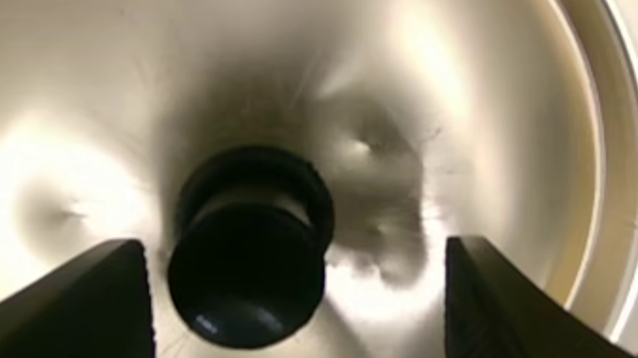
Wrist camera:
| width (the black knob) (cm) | 2.2 |
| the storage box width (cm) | Not in the image |
